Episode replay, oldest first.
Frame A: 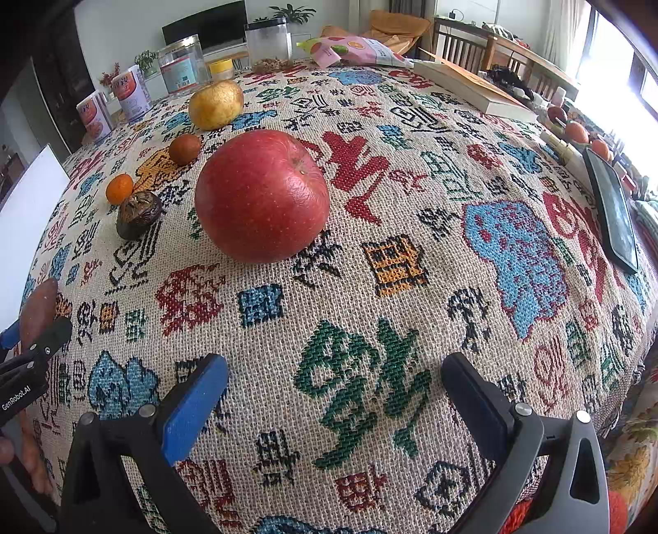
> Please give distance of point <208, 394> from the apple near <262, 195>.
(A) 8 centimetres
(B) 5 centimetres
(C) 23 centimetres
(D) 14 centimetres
A
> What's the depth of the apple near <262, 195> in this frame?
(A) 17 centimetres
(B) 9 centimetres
B
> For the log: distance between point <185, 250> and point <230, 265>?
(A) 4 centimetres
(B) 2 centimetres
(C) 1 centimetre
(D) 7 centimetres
A
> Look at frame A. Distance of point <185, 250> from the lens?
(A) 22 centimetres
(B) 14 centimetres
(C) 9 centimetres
B
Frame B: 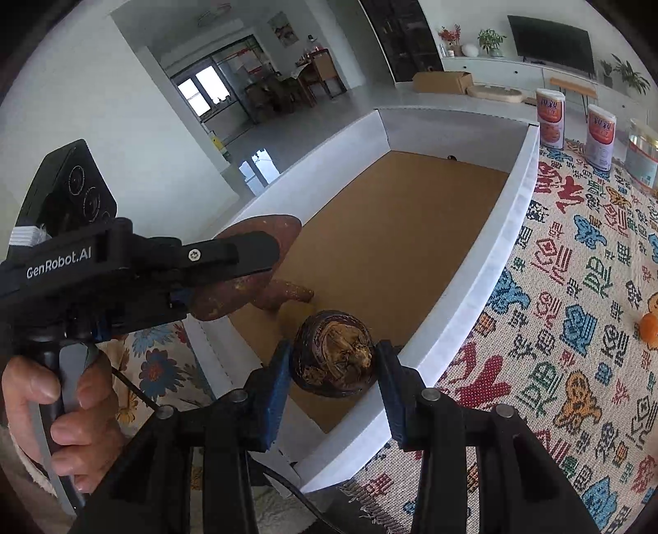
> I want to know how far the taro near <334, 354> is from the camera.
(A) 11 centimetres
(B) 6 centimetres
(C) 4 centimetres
A
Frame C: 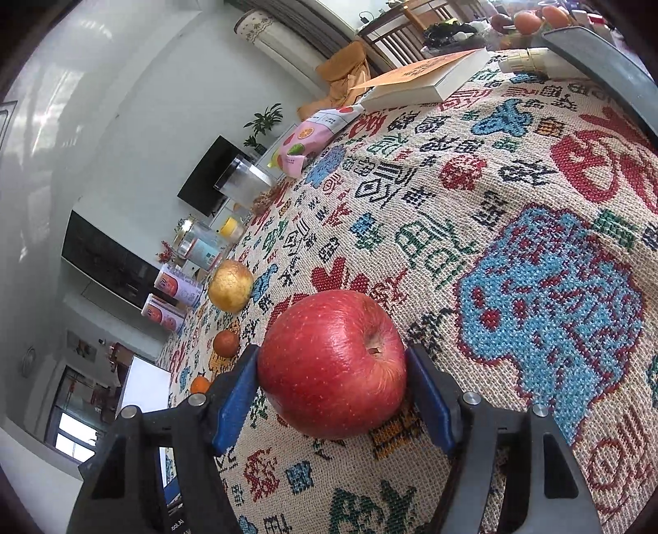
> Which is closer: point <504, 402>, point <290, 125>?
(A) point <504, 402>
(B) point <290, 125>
A
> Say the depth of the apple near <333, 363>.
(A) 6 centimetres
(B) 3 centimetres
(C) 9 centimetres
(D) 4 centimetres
C
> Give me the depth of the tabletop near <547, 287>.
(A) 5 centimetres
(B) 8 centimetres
B
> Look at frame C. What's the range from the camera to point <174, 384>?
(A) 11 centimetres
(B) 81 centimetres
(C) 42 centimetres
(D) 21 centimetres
C
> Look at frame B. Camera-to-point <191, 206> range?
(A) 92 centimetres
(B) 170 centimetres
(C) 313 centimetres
B
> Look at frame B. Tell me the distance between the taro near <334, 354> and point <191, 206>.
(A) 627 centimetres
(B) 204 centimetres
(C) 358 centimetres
B
